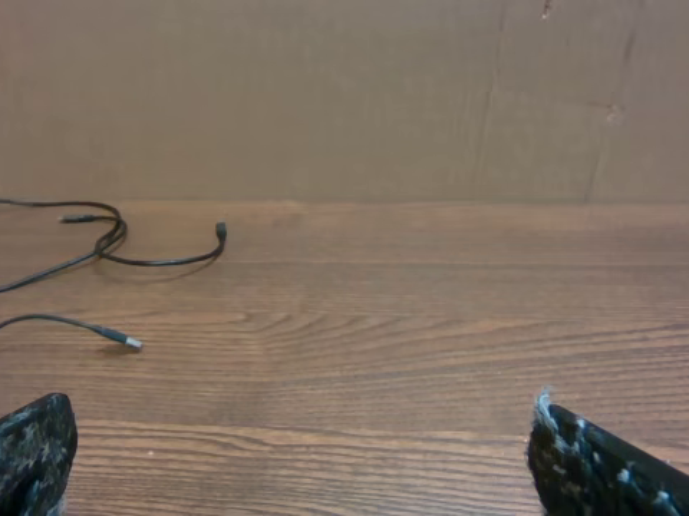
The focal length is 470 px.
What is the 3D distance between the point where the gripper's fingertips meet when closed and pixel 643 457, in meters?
0.057

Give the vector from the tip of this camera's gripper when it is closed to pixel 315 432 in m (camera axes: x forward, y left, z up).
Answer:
(0.203, 0.011, -0.078)

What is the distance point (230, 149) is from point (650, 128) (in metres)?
0.516

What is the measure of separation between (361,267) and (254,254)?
115 mm

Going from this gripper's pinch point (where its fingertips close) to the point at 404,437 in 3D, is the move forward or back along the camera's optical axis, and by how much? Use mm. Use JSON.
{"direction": "forward", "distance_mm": 202}

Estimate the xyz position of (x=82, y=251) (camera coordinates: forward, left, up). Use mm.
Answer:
(498, 292, 7)

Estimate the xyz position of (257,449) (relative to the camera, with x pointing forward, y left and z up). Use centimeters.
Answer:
(28.5, 5.4, -11.9)

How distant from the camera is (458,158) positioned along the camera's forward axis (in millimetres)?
602

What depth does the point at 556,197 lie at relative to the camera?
62.7 centimetres

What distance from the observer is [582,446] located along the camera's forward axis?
0.082m

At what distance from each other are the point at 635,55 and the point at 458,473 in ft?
1.690

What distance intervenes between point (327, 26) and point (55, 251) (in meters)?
0.398

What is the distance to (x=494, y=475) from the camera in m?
0.275

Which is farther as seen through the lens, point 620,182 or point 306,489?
point 620,182

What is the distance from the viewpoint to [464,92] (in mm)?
563

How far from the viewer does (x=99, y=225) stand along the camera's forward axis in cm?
55.5

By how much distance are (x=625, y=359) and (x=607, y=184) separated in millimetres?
330

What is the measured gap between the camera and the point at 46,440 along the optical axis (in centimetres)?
8.1

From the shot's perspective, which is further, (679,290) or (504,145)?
(504,145)

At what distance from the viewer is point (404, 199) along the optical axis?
628 mm

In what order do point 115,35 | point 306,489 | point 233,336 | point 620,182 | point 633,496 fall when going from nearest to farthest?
point 633,496, point 306,489, point 233,336, point 115,35, point 620,182

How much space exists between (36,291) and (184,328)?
0.172 metres

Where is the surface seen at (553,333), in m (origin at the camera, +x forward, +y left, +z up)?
(0.391, -0.169, -0.061)

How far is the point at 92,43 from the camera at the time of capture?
532mm

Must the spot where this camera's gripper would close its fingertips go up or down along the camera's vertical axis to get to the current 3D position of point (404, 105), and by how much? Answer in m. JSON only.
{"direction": "up", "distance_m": 0.218}

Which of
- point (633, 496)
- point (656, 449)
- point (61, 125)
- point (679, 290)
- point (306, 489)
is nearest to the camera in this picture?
point (633, 496)

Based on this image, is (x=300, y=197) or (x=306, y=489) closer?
(x=306, y=489)
